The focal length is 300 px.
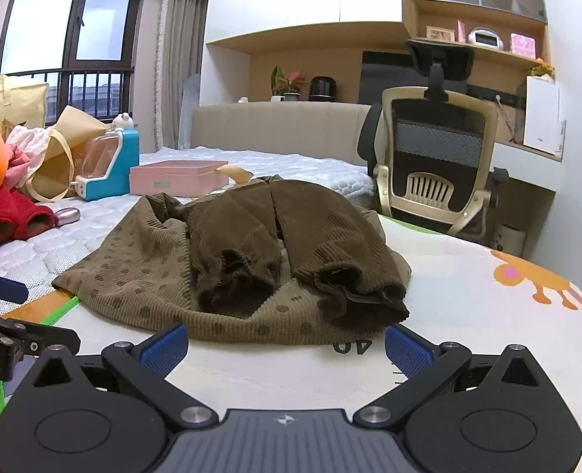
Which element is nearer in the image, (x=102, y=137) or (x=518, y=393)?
(x=518, y=393)

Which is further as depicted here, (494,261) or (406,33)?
(406,33)

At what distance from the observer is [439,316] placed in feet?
0.832

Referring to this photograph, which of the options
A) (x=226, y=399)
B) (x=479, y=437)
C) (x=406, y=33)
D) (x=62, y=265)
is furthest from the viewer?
(x=406, y=33)

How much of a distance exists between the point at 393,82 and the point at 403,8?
20.48 inches

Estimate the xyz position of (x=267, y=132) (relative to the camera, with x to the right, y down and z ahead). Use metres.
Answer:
(-0.143, -0.627, 1.751)

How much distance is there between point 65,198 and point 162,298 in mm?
629

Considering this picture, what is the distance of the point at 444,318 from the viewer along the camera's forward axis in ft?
0.822

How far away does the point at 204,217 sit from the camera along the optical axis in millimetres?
346

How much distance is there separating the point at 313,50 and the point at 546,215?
1.864 m

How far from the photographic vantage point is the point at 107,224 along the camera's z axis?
1.505 ft

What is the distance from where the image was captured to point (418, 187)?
1114mm

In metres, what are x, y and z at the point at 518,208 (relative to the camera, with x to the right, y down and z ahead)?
(1.400, -0.199, 1.473)

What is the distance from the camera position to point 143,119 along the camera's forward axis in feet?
7.912

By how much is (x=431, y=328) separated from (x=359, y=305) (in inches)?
3.14

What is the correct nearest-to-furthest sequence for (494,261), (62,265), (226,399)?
1. (226,399)
2. (62,265)
3. (494,261)

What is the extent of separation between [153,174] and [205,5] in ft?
9.211

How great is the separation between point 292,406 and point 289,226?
226 millimetres

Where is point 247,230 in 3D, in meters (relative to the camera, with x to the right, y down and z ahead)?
(-0.046, -0.006, 0.320)

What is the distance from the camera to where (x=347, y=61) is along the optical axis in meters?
1.833

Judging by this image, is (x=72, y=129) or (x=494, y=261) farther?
(x=72, y=129)

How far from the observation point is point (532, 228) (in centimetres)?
133.6

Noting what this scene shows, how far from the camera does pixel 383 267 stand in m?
0.257
